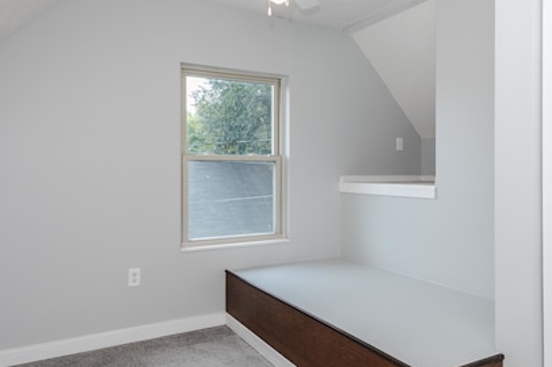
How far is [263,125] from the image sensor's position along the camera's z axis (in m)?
3.51

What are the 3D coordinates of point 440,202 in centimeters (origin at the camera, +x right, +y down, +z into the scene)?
(106, 12, 285)

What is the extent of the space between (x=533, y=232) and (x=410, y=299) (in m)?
1.06

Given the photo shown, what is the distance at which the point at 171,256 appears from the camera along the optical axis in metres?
3.06

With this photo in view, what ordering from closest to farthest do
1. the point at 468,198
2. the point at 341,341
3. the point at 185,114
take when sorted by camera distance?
the point at 341,341 → the point at 468,198 → the point at 185,114

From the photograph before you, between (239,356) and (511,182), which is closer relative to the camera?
(511,182)

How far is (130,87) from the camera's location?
291 centimetres

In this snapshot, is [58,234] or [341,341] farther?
[58,234]

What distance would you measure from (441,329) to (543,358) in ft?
1.58

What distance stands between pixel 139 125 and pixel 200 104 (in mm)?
502

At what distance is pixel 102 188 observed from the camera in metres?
2.85

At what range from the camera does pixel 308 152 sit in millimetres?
3542

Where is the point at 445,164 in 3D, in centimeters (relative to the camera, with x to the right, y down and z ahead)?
(109, -12, 284)

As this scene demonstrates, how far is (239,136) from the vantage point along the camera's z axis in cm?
341

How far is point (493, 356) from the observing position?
5.66 feet

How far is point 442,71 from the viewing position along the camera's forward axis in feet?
9.37

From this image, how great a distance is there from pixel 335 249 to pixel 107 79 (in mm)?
2159

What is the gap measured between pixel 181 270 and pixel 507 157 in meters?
2.20

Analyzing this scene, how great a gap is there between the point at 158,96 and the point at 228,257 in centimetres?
124

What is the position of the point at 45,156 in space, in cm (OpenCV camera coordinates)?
(-137, -16, 269)

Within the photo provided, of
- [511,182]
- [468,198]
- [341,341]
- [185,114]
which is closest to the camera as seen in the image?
[511,182]

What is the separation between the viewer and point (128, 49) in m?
2.90

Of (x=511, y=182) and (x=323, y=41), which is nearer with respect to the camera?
(x=511, y=182)
